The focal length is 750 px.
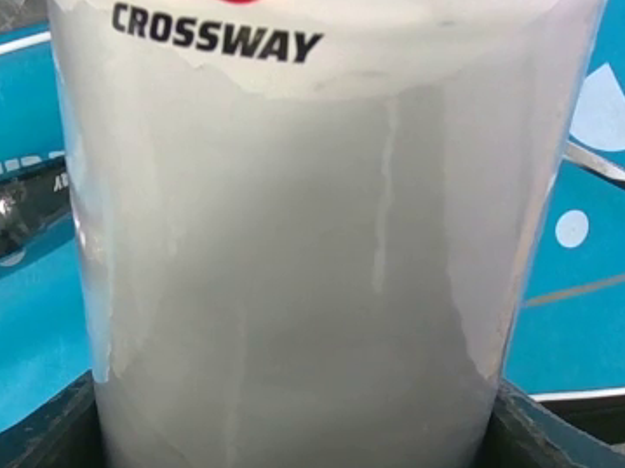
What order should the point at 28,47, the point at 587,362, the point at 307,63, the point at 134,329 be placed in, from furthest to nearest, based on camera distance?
the point at 587,362 → the point at 28,47 → the point at 134,329 → the point at 307,63

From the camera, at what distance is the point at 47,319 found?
251mm

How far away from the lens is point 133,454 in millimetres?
103

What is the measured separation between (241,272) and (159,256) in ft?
0.033

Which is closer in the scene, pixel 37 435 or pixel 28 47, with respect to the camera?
pixel 37 435

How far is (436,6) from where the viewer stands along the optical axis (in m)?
0.071

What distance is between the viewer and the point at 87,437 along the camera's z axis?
11.2 centimetres

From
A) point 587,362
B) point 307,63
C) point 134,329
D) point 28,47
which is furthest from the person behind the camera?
point 587,362

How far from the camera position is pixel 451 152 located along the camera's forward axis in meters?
0.079

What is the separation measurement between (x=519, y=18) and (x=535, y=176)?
0.021 meters

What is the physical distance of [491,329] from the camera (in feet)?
0.321

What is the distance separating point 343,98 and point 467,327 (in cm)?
3.6

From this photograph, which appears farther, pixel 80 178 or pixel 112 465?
pixel 112 465

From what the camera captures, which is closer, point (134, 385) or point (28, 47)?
point (134, 385)

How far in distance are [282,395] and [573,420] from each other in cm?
26.3

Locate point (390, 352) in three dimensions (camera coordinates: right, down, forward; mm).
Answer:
(9, 14, 88)

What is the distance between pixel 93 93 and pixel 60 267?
0.181m

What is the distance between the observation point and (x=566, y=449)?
9.6 centimetres

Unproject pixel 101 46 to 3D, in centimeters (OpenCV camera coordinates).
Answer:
(-2.2, -1.9, 7.8)

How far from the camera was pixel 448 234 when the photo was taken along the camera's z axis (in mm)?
84

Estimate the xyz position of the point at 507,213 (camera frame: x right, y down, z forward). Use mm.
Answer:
(23, -2, 88)

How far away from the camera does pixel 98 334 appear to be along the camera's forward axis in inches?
4.00

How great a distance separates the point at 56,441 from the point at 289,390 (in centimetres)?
3.6
